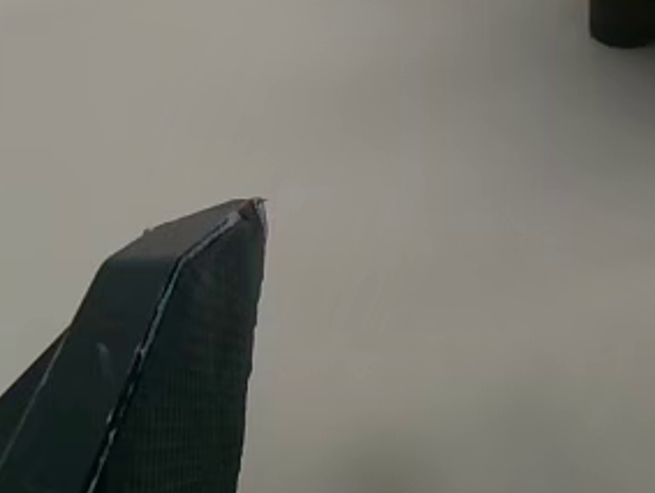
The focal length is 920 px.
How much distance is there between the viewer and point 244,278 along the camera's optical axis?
0.099 metres

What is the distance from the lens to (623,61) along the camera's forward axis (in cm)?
26.1

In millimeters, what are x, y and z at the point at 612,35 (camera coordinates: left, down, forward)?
(-86, -64, 266)

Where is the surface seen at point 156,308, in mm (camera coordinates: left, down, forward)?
(13, 5, 74)

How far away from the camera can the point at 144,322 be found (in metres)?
0.073

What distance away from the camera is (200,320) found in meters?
0.082

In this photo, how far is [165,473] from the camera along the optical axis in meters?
0.073

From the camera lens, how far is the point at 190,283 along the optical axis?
0.081 m

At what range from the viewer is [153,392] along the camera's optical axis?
0.071m

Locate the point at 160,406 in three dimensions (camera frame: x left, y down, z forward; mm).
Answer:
(12, 12, 72)

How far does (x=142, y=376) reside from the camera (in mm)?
69

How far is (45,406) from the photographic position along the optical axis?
68 millimetres
